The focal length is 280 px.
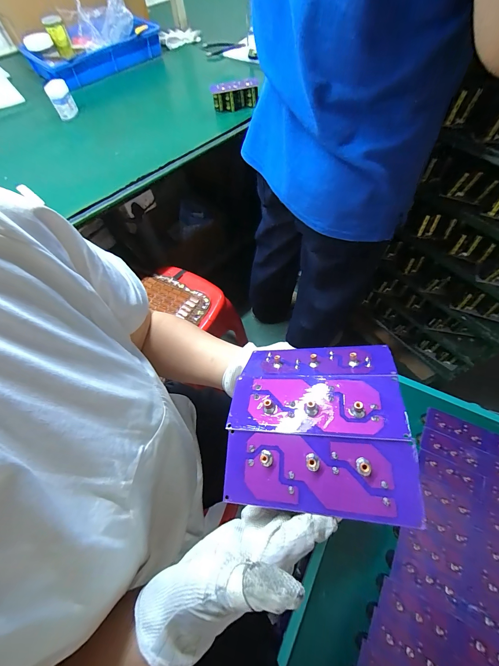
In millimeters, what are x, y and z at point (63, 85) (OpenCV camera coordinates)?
(-575, -763, 866)

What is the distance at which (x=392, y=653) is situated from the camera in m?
0.511

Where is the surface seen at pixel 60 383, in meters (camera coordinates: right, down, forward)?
(-0.133, 0.036, 0.197)

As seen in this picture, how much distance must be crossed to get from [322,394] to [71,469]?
0.195m

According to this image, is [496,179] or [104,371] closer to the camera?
[104,371]

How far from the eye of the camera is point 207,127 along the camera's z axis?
1.016 m

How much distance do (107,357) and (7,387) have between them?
0.070 metres

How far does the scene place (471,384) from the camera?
1429 millimetres

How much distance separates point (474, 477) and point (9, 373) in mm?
855

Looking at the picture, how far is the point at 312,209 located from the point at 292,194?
0.157 ft

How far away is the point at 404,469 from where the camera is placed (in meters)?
0.191

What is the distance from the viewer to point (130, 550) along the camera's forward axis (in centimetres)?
21.2

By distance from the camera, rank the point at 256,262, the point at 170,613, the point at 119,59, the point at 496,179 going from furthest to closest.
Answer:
the point at 119,59, the point at 256,262, the point at 496,179, the point at 170,613

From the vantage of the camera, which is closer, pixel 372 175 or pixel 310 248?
pixel 372 175

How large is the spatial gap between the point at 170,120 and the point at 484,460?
4.741 feet

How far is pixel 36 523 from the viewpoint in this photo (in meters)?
0.167

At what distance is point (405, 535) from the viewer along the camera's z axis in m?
0.596

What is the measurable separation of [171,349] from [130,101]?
3.829ft

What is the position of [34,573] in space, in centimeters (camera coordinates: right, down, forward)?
(-12.6, 14.1, 16.5)

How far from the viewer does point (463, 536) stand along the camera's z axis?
58.5 cm

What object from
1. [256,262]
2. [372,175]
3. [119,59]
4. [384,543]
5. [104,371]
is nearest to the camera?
[104,371]

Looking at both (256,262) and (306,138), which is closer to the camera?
(306,138)

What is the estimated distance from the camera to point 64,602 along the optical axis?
0.575 ft
